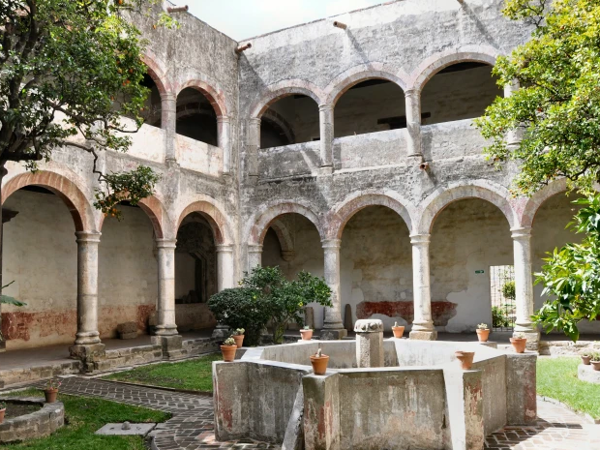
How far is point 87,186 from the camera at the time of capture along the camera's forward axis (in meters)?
12.0

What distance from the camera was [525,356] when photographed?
711 cm

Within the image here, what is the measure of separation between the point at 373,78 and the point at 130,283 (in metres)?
8.87

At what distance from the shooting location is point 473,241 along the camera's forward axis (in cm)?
1674

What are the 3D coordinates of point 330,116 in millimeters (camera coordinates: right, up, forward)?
(805, 2859, 15404)

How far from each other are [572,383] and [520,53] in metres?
5.25

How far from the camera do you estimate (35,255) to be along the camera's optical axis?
14.1m

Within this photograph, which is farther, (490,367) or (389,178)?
(389,178)

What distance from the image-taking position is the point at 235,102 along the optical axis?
1632 cm

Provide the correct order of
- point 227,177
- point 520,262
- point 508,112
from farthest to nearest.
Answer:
1. point 227,177
2. point 520,262
3. point 508,112

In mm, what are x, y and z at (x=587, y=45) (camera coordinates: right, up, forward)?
(3981, 2488, 8059)

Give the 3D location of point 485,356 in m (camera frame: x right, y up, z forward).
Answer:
(2.21, -1.57, 6.93)

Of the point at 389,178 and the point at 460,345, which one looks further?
the point at 389,178

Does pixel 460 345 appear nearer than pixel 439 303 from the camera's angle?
Yes

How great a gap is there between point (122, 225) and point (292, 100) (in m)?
7.06

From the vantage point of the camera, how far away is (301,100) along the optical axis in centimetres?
1961

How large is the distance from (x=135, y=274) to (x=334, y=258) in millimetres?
5975

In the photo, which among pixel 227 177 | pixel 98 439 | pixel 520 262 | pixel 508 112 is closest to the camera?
pixel 98 439

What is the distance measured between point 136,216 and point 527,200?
10756mm

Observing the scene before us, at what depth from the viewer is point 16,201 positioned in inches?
543

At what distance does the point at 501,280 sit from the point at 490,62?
9594 millimetres

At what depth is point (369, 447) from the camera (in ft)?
19.7

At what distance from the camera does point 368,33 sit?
14961 millimetres
